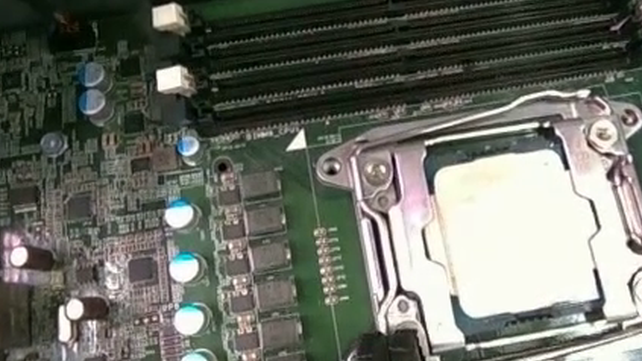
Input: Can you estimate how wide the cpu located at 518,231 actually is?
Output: 0.045 m
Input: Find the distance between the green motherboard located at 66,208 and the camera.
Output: 0.178 m
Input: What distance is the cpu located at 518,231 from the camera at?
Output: 0.171 m
